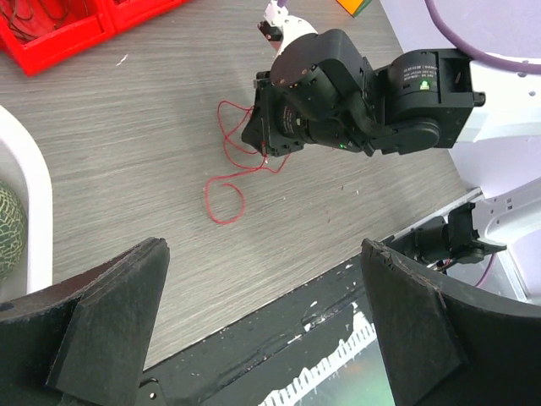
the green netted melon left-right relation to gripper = left
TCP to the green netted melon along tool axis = 7 centimetres
